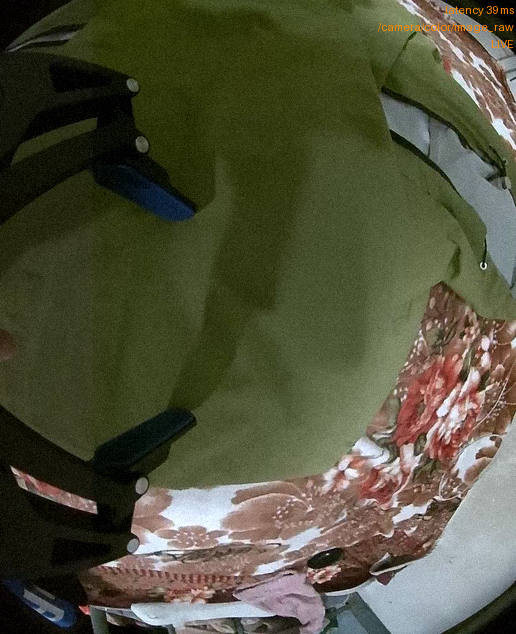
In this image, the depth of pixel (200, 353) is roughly 0.12 metres.
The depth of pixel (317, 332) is 0.13 metres.
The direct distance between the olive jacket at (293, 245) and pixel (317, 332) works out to 0.05 metres.
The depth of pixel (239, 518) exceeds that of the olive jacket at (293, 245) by 0.08 metres.
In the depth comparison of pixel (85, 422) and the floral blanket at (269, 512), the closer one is pixel (85, 422).
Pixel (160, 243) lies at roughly 0.10 metres from the camera.
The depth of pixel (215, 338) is 0.12 metres.
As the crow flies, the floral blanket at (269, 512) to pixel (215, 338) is 0.23 metres.
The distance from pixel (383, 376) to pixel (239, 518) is 0.21 metres.
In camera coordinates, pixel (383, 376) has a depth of 0.16 metres.
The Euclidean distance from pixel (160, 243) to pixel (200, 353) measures 0.06 metres.
